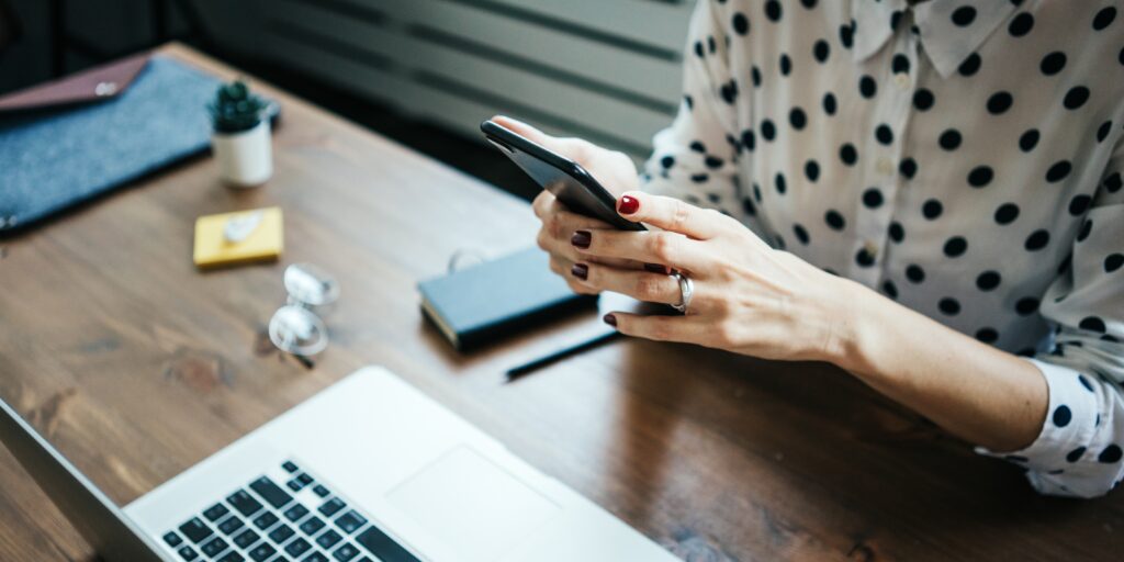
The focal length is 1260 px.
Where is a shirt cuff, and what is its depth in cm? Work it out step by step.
Location: (1058, 428)
Endpoints: (1037, 487), (1078, 372)
Size in pixels = √((1078 - 1037)² + (487 - 372)²) = 122 px
Real size ≈ 8.2 cm
Distance = focal length × real size / size in pixels = 1260 × 8.2 / 122 = 84.7 cm
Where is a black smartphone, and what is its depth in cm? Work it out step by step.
Location: (559, 177)
Endpoints: (481, 123), (645, 229)
Size in pixels = √((645 - 481)² + (229 - 123)²) = 195 px
Real size ≈ 12.7 cm
Distance = focal length × real size / size in pixels = 1260 × 12.7 / 195 = 82.1 cm
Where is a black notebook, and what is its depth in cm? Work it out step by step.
Location: (497, 299)
Endpoints: (423, 311), (594, 296)
Size in pixels = √((594 - 423)² + (311 - 296)²) = 172 px
Real size ≈ 13.3 cm
Distance = focal length × real size / size in pixels = 1260 × 13.3 / 172 = 97.4 cm
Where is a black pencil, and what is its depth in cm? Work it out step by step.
Location: (560, 356)
Endpoints: (507, 375), (619, 333)
Size in pixels = √((619 - 507)² + (375 - 333)²) = 120 px
Real size ≈ 9.0 cm
Distance = focal length × real size / size in pixels = 1260 × 9.0 / 120 = 94.5 cm
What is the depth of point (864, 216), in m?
1.012
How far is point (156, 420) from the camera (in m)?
0.888
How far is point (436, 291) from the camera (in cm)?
97.6
